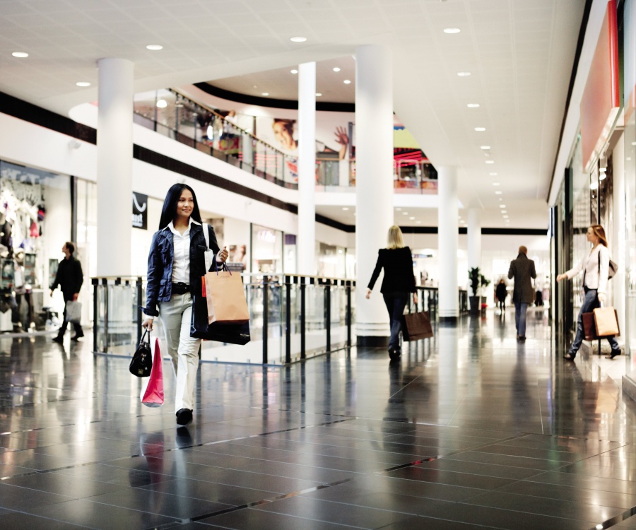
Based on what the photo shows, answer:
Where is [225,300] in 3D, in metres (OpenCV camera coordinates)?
(-0.56, 0.22, 4.71)

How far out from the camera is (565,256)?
54.9 ft

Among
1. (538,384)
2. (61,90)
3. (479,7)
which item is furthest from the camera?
(61,90)

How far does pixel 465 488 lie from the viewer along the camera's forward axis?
10.4 ft

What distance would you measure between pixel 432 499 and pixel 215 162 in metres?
21.1

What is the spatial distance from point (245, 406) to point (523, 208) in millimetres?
29938

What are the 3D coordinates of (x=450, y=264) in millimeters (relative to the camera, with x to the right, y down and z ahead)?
(4155, -11, 24172)

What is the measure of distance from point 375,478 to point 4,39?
31.6ft

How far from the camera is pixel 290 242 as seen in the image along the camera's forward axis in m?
30.5

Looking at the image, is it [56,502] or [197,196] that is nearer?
[56,502]

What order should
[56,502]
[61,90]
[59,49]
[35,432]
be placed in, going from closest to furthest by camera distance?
[56,502] → [35,432] → [59,49] → [61,90]

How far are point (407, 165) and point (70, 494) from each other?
28381mm

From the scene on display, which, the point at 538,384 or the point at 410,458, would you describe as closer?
the point at 410,458

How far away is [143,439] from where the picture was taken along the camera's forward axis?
4.27 metres

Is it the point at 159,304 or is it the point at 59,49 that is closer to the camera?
the point at 159,304

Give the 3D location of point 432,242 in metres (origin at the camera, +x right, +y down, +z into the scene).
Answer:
(6.29, -1.27, 42.47)

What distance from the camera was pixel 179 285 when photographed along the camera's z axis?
4.77m

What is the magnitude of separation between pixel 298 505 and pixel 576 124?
38.3 ft

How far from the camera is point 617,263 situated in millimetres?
9578

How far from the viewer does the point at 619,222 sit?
9.21 meters

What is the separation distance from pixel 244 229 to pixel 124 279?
1602 centimetres

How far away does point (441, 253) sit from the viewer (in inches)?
961

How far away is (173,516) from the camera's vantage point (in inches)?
109
